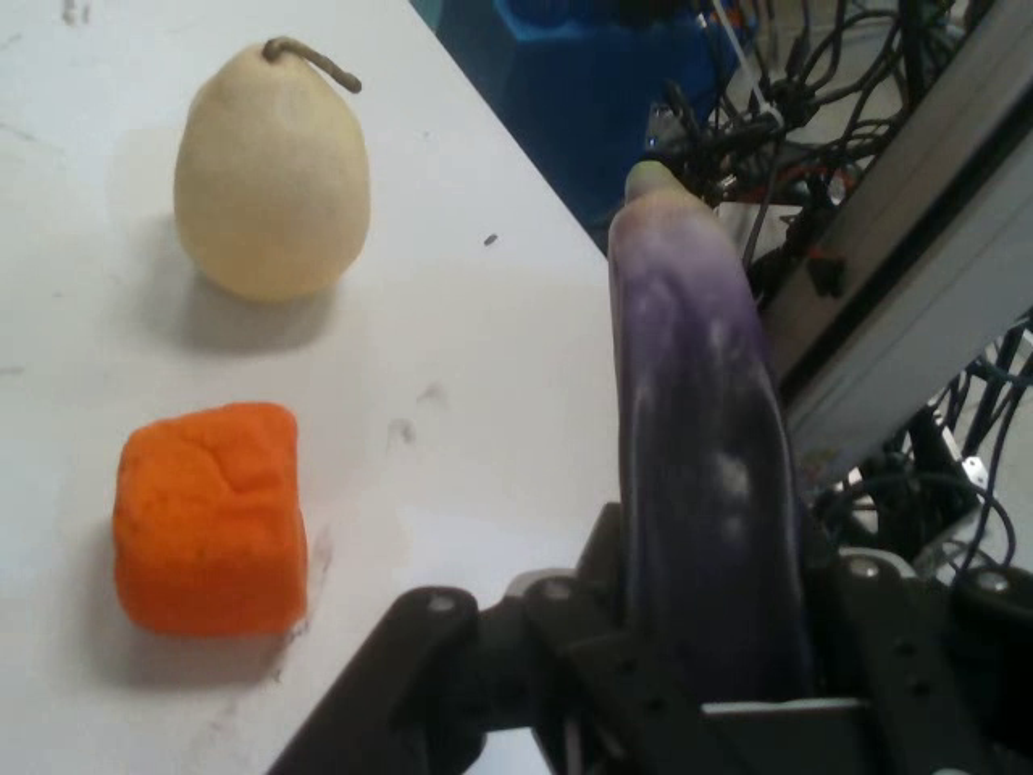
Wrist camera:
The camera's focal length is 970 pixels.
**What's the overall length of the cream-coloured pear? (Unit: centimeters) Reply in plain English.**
Maybe 8.7 cm.

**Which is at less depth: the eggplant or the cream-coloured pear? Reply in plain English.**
It's the eggplant.

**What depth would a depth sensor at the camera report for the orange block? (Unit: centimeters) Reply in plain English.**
It's 25.3 cm away.

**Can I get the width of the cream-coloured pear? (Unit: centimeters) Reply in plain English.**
About 6.1 cm.

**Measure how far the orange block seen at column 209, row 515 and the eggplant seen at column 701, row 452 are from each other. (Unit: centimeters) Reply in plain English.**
roughly 14.5 cm

